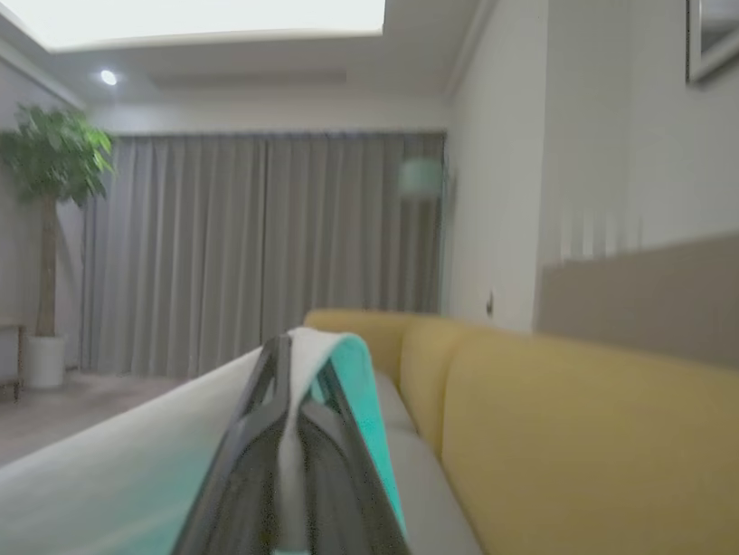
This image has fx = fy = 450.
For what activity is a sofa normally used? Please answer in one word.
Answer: Sitting
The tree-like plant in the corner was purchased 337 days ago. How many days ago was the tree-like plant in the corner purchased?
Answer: 337 days ago
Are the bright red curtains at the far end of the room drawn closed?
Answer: They are closed, but grey.
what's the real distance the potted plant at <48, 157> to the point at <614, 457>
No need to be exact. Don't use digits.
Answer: Three hundred twenty-two centimetres
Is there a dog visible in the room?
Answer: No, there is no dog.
